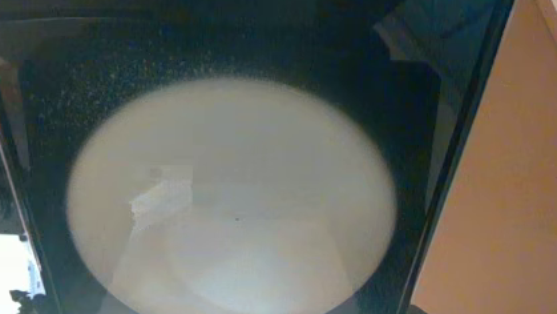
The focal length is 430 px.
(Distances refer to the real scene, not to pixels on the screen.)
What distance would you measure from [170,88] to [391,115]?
33 mm

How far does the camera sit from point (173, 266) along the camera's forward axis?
0.074 metres

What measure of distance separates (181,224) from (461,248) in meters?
0.904

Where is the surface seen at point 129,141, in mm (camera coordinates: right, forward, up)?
(-23, 64, 2)

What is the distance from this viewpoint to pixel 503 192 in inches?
33.80

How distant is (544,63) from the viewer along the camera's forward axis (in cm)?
83.9

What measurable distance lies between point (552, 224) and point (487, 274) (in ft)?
0.486

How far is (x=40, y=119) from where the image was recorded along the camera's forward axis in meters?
0.062

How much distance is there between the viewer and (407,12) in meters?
0.060

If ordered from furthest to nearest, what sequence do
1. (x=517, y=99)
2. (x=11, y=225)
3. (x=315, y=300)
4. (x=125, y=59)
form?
(x=517, y=99), (x=11, y=225), (x=315, y=300), (x=125, y=59)

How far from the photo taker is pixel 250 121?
0.064 metres

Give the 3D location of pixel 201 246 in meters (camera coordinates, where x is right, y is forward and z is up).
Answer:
(-0.013, 0.073, -0.015)

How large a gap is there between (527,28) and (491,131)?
7.65 inches

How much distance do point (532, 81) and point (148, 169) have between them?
92.6cm

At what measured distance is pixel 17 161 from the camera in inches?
2.53

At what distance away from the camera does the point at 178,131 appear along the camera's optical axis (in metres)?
0.064

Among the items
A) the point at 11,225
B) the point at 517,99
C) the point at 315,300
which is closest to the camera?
the point at 315,300

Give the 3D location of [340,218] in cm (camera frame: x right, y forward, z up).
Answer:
(1.0, 7.3, -1.0)

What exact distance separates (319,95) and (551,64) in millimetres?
927

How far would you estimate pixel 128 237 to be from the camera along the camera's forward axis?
7.1 cm

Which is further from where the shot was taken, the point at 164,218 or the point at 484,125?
the point at 484,125

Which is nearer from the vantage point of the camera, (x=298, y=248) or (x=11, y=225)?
(x=298, y=248)

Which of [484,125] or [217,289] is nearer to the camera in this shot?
[217,289]
